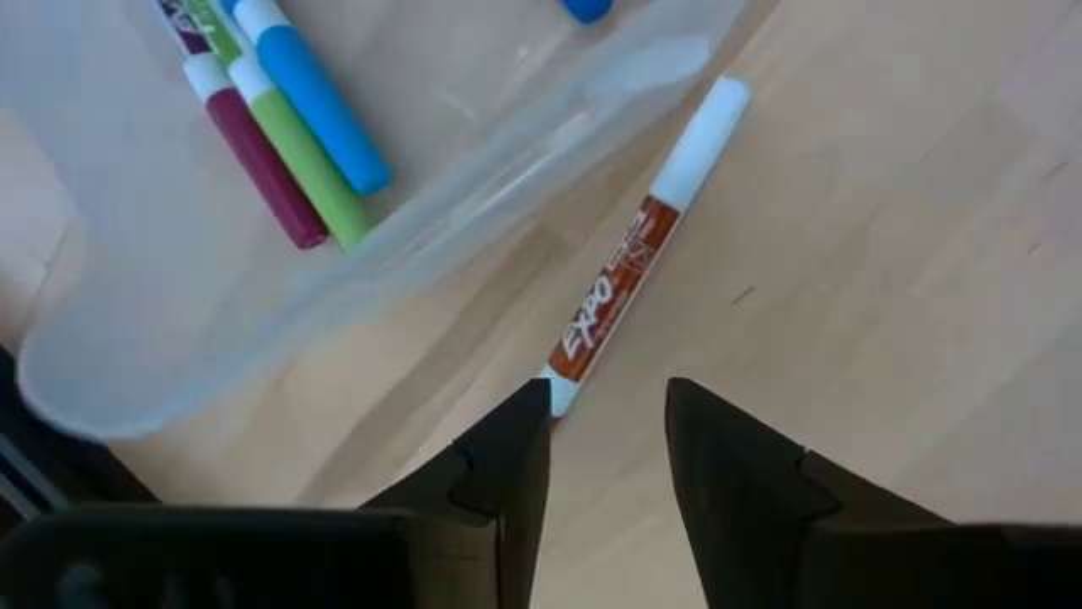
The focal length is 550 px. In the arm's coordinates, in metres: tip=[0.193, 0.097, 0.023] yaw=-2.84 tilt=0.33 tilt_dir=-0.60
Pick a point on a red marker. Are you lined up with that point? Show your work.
Red marker: pixel (629, 279)
Spot straight below the gripper: (613, 371)
Offset right in the image ≈ 0.004 m
Offset up in the image ≈ 0.024 m
Image right, in the arm's axes = (cos(yaw), sin(yaw)) = (cos(-2.84), sin(-2.84)) = (-0.955, -0.297)
Image up, in the arm's axes = (-sin(yaw), cos(yaw)) = (0.297, -0.955)
Move = offset right × image right + offset up × image up = 0.004 × (-0.955, -0.297) + 0.024 × (0.297, -0.955) = (0.003, -0.024) m
Goal = tip + move = (0.193, 0.097) + (0.003, -0.024) = (0.196, 0.073) m
Length of the move = √(0.003² + (-0.024)²) = 0.024 m
Lined up (within 0.02 m)? 0.024 ≥ 0.02, so no
